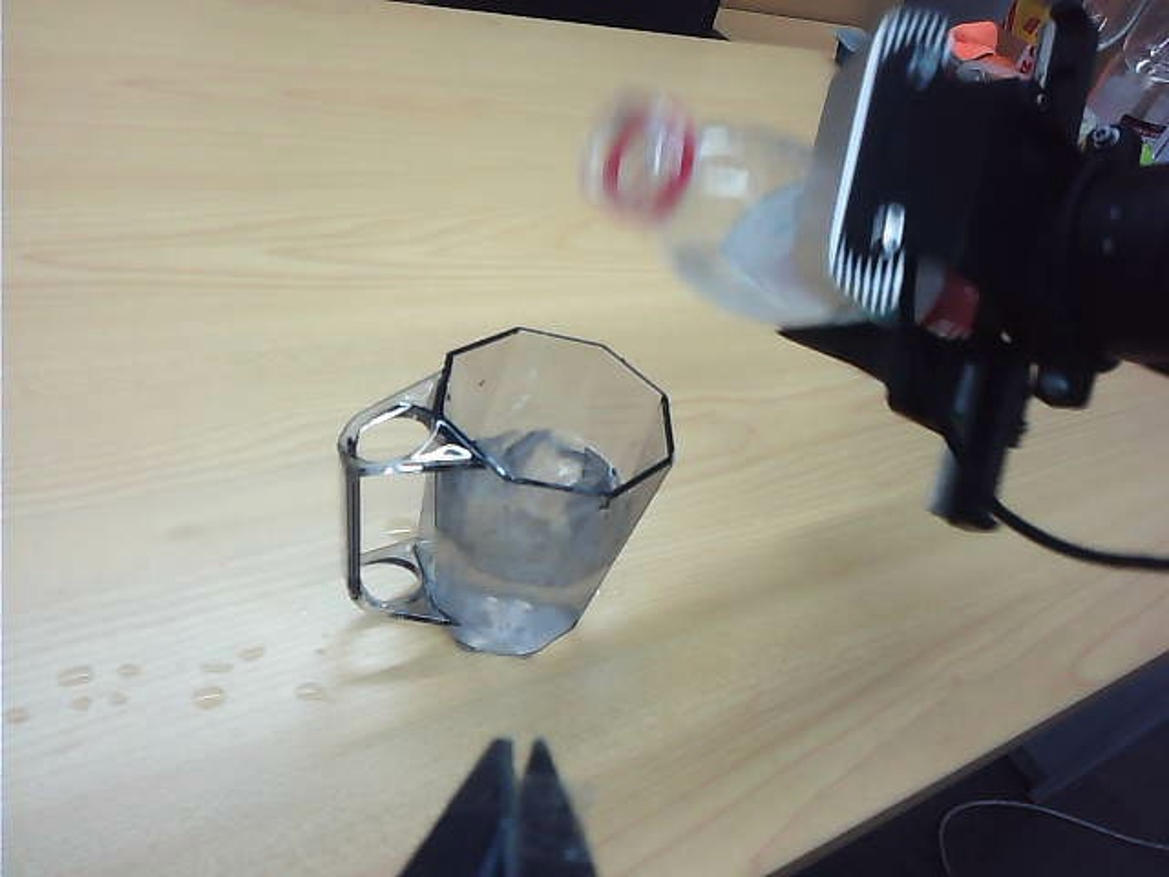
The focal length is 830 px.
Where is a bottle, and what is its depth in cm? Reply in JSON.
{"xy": [716, 187], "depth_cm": 26.3}
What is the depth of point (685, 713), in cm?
32.6
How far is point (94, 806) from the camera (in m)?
0.249
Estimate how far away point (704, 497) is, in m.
0.423
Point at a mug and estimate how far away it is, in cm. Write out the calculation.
Pixel: (545, 455)
Edge pixels: (405, 618), (571, 338)
Apparent size = √((571 - 405)² + (618 - 338)²) = 326 px
Real size ≈ 12.3 cm
Distance from the camera = focal length · real size / apparent size = 830 · 12.3 / 326 = 31.3 cm
